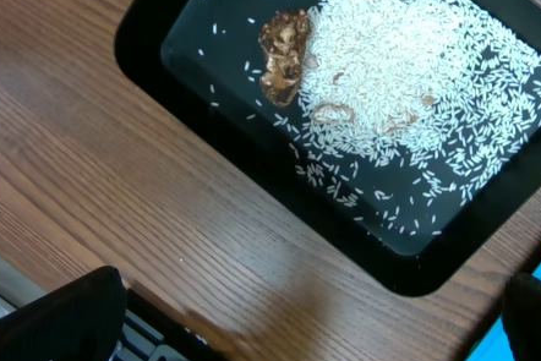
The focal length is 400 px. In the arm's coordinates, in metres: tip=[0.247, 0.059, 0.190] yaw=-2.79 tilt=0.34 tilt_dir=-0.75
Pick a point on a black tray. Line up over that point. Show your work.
Black tray: at (410, 262)
Where the gripper would land: (358, 156)
Offset right in the image: about 0.039 m
Offset up in the image: about -0.076 m
Image right, in the arm's axes = (cos(yaw), sin(yaw)) = (cos(-2.79), sin(-2.79)) = (-0.939, -0.344)
Image up, in the arm's axes = (-sin(yaw), cos(yaw)) = (0.344, -0.939)
Move = offset right * image right + offset up * image up = 0.039 * (-0.939, -0.344) + (-0.076) * (0.344, -0.939) = (-0.063, 0.058) m
Goal = tip + move = (0.247, 0.059) + (-0.063, 0.058) = (0.184, 0.117) m
Length of the move = sqrt((-0.063)^2 + 0.058^2) = 0.086 m
Lined up before moving (within 0.02 m)? 0.086 >= 0.02, so no
